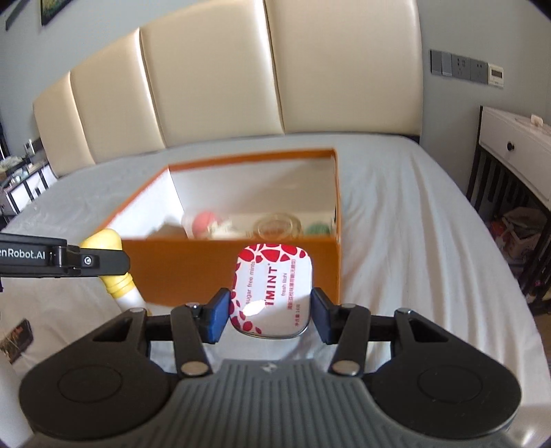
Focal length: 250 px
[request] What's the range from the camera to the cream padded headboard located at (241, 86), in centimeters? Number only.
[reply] 71.6
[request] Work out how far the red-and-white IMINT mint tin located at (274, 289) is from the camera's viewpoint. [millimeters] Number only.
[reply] 131
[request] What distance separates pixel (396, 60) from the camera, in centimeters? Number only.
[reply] 55.8
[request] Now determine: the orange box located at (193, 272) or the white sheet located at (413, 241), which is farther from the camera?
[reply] white sheet
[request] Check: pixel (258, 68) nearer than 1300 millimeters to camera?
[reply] Yep.
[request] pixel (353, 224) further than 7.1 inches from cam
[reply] Yep.
